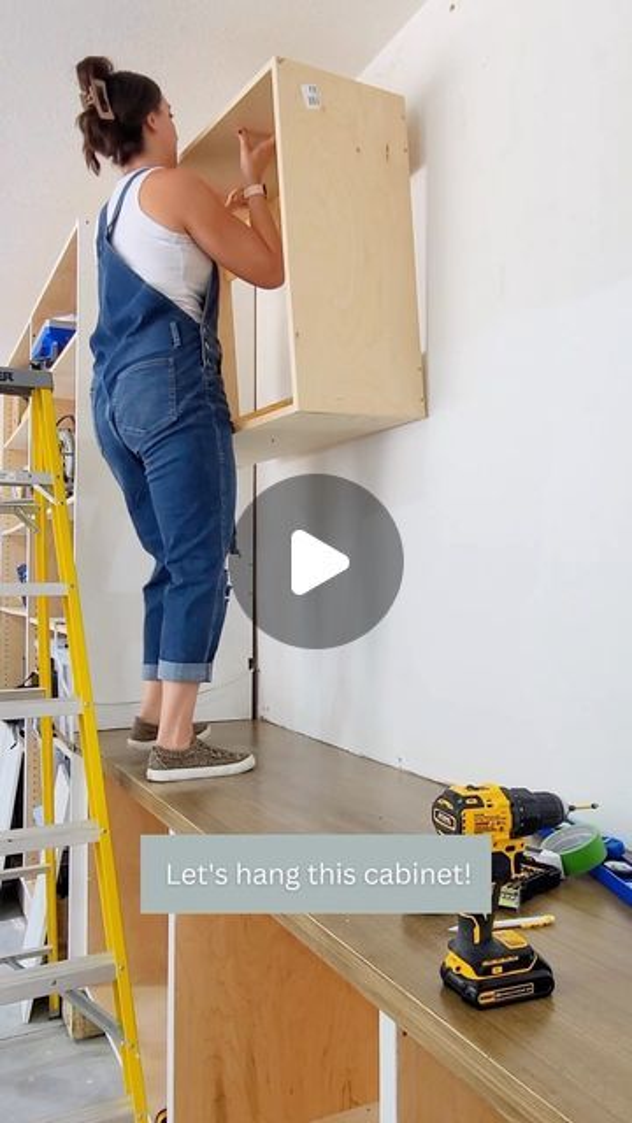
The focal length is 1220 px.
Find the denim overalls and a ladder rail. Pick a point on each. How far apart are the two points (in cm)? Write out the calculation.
Denim overalls: at (167, 453), depth ~ 270.3 cm
Ladder rail: at (92, 753), depth ~ 266.7 cm
Difference across the image ~ 68.1 cm
Depth difference = 270.3 - 266.7 = 3.6 cm
Total distance = sqrt(difference across the image**2 + depth difference**2) = sqrt(68.1**2 + 3.6**2) = 68.2 cm
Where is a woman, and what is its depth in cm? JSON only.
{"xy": [172, 388], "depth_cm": 271.0}
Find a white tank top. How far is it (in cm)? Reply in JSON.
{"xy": [158, 250], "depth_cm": 272.7}
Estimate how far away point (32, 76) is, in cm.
315.1
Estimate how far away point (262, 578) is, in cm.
366.6
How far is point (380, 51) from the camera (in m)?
3.063
